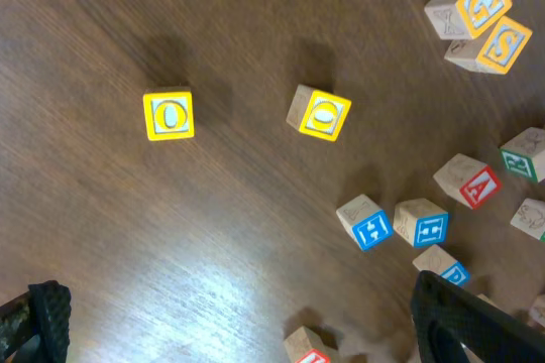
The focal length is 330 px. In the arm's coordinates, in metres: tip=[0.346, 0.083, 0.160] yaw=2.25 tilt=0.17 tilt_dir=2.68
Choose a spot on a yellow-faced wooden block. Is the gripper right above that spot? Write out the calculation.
Yellow-faced wooden block: pixel (166, 101)
Spot straight below the gripper: (196, 142)
Offset right in the picture ≈ -0.020 m
Offset up in the picture ≈ 0.036 m
Picture right, in the arm's axes = (cos(yaw), sin(yaw)) = (cos(2.25), sin(2.25)) = (-0.628, 0.778)
Picture up, in the arm's axes = (-sin(yaw), cos(yaw)) = (-0.778, -0.628)
Move = offset right · picture right + offset up · picture up = -0.020 · (-0.628, 0.778) + 0.036 · (-0.778, -0.628) = (-0.015, -0.038) m
Goal = tip + move = (0.346, 0.083) + (-0.015, -0.038) = (0.331, 0.045) m
Length of the move = √((-0.015)² + (-0.038)²) = 0.041 m
Lined up (within 0.02 m)? 0.041 ≥ 0.02, so no
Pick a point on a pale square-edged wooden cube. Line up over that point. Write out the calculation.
Pale square-edged wooden cube: pixel (422, 218)
Spot straight below the gripper: (196, 142)
Offset right in the picture ≈ 0.188 m
Offset up in the picture ≈ -0.065 m
Picture right, in the arm's axes = (cos(yaw), sin(yaw)) = (cos(2.25), sin(2.25)) = (-0.628, 0.778)
Picture up, in the arm's axes = (-sin(yaw), cos(yaw)) = (-0.778, -0.628)
Move = offset right · picture right + offset up · picture up = 0.188 · (-0.628, 0.778) + (-0.065) · (-0.778, -0.628) = (-0.067, 0.187) m
Goal = tip + move = (0.346, 0.083) + (-0.067, 0.187) = (0.279, 0.270) m
Length of the move = √((-0.067)² + 0.187²) = 0.199 m
Already lined up (within 0.02 m)? 0.199 ≥ 0.02, so no
